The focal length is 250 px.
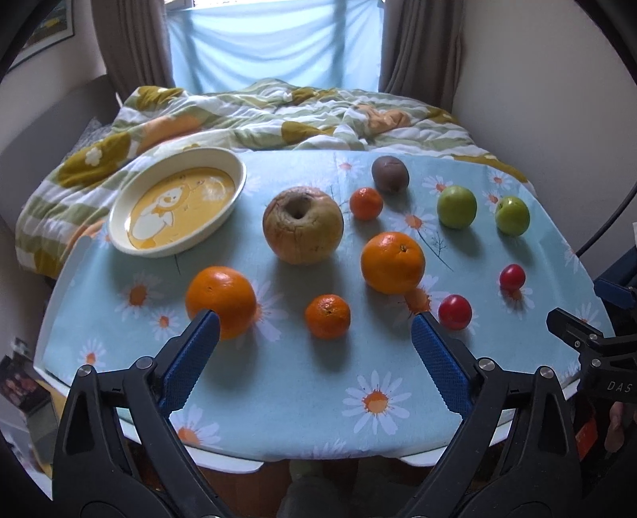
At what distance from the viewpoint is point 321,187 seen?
1.037 feet

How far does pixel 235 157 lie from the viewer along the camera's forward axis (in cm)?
30.1

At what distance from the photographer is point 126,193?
0.273m

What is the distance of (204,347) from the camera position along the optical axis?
3.67 inches

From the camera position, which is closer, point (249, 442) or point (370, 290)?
point (249, 442)

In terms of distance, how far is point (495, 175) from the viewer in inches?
14.25

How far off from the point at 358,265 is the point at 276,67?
1.495m

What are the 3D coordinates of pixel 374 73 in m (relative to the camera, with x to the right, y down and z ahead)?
(0.363, -1.083, 1.259)

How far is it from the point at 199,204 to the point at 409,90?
142.0 centimetres

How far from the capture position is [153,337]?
0.184m

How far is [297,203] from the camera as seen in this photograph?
0.209m

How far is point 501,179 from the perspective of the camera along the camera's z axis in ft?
1.151

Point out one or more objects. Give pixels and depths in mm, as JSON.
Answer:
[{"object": "wrinkled apple", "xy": [303, 225], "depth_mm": 198}, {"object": "big orange", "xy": [221, 301], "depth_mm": 163}, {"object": "brown kiwi", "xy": [390, 173], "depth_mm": 288}, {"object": "daisy tablecloth", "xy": [279, 383], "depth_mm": 169}, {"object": "small mandarin", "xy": [327, 316], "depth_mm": 177}]

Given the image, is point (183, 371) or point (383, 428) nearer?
point (183, 371)

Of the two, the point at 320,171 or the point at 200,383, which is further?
the point at 320,171

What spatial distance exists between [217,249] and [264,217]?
0.077m

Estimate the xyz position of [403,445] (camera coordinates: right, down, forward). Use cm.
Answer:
(6.6, 15.3, 13.0)

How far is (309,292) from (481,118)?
1.241 m
